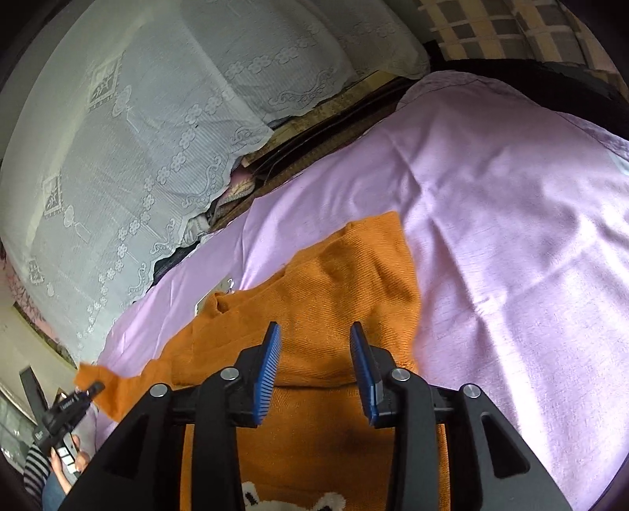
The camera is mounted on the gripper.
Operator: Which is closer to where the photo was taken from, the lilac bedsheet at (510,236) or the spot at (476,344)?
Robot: The spot at (476,344)
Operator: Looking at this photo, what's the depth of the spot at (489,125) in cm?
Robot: Around 20 cm
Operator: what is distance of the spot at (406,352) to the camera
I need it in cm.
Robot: Around 12 cm
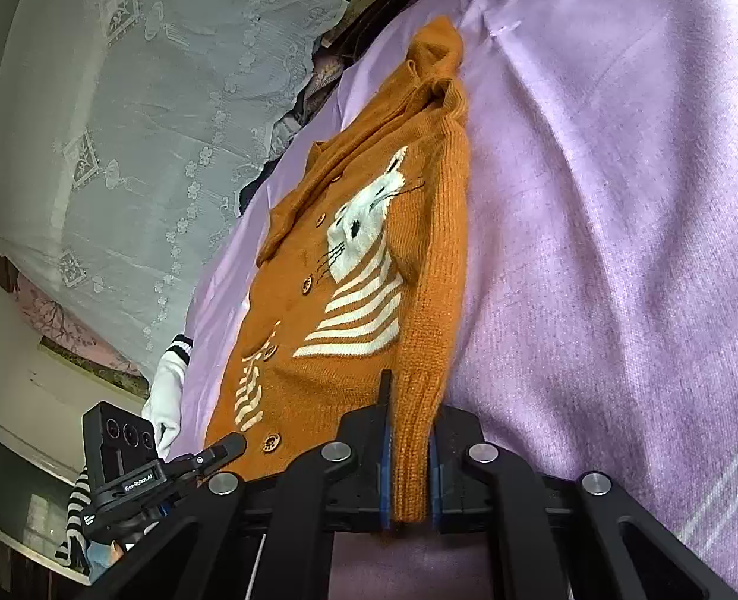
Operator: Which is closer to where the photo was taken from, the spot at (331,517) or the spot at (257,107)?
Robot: The spot at (331,517)
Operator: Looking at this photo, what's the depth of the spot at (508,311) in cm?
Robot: Around 10 cm
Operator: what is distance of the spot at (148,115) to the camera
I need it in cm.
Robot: Around 73 cm
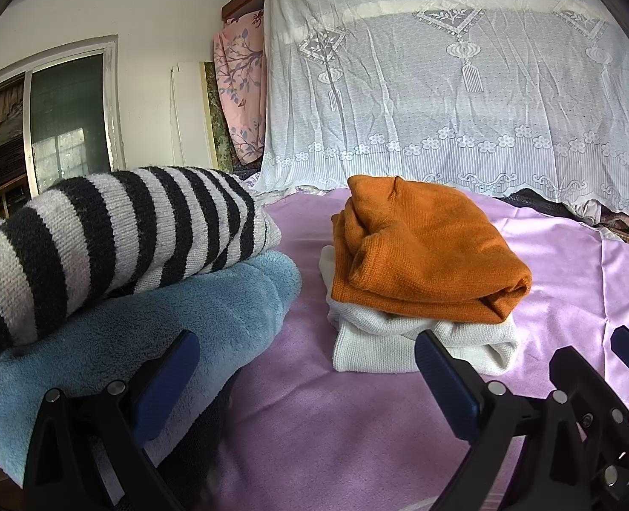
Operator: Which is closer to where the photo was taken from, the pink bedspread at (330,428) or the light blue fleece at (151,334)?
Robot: The light blue fleece
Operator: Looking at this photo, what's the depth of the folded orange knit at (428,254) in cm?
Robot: Around 17 cm
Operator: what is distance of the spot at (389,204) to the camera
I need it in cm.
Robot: Around 23 cm
